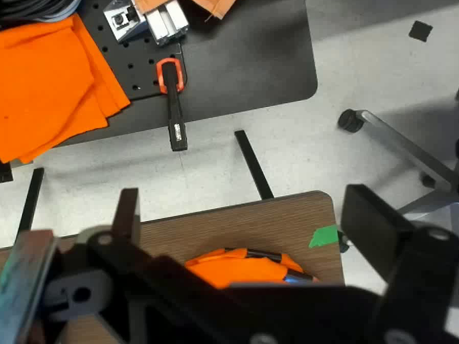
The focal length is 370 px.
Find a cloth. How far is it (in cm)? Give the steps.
Location: (40, 90)
Edges: (11, 29), (65, 139)
Size in pixels = √((65 - 11)² + (139 - 29)²) = 123 px
Real size ≈ 14.1 cm
Depth = focal length · real size / size in pixels = 370 · 14.1 / 123 = 42.4 cm
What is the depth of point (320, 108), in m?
1.24
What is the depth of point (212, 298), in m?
0.08
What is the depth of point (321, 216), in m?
0.53
